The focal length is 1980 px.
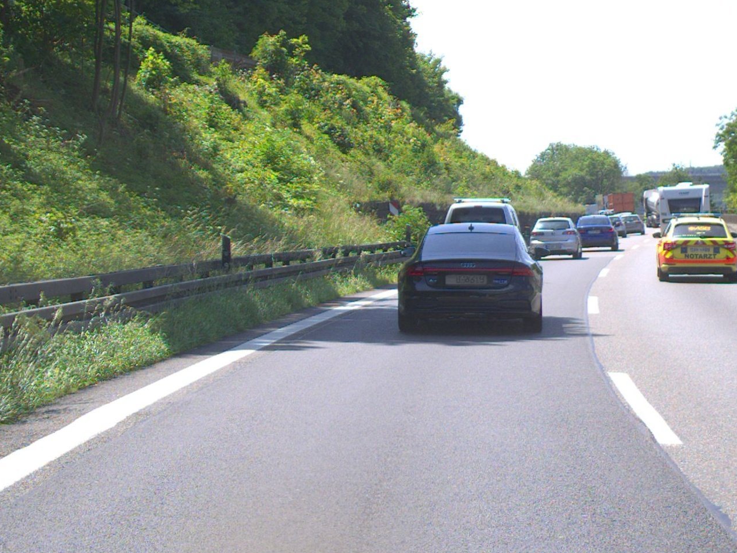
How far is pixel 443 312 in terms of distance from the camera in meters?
24.4

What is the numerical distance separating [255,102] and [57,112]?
13761 mm

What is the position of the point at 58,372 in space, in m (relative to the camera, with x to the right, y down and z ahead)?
(-2.59, 0.79, 16.64)

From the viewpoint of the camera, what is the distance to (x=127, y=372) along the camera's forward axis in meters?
18.5

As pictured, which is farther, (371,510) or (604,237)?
(604,237)

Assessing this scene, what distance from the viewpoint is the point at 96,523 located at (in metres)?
9.86

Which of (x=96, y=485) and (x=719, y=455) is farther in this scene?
(x=719, y=455)

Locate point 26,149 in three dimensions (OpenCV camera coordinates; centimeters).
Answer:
(-711, -263, 4136)

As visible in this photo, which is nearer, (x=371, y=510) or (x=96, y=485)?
(x=371, y=510)

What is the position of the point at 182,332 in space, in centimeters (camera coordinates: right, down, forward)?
(-205, 61, 2192)

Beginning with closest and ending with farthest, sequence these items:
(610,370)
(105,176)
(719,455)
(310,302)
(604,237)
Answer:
(719,455), (610,370), (310,302), (105,176), (604,237)

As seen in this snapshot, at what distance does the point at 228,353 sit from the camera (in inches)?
862

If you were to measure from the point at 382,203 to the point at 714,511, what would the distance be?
148 feet

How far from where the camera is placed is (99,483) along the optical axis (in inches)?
447

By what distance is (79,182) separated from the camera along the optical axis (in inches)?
1620

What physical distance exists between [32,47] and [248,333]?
23838mm

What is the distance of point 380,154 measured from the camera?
65889 mm

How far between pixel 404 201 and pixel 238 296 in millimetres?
29519

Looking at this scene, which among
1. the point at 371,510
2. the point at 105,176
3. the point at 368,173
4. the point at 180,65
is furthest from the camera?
the point at 368,173

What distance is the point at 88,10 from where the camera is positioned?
162 ft

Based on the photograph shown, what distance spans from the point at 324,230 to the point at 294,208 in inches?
143

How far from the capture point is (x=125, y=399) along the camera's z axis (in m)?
16.4

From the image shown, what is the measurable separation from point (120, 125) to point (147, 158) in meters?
1.96
